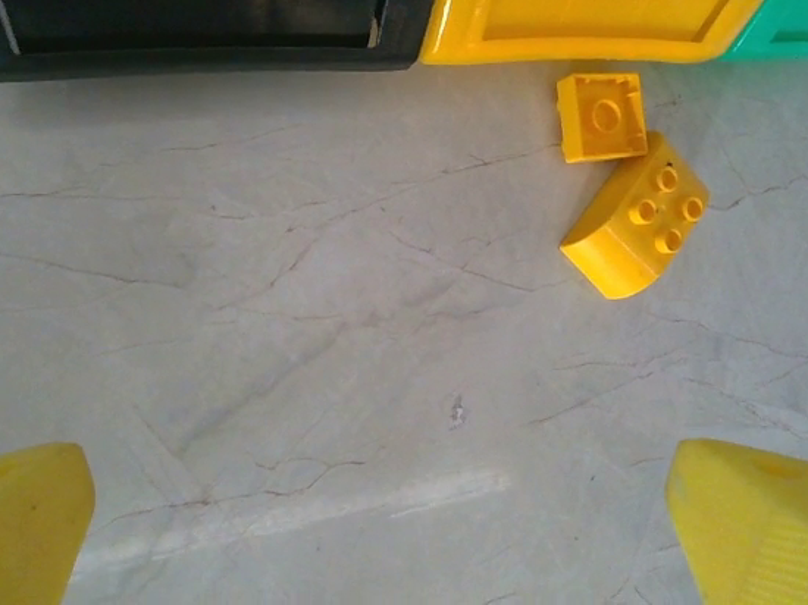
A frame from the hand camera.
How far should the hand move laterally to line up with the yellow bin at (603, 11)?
Approximately 71 mm right.
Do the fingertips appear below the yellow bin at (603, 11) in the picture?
Yes.
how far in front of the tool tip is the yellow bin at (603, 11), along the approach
Close to 126 mm.
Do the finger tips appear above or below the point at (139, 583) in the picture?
The finger tips appear above the point at (139, 583) in the picture.
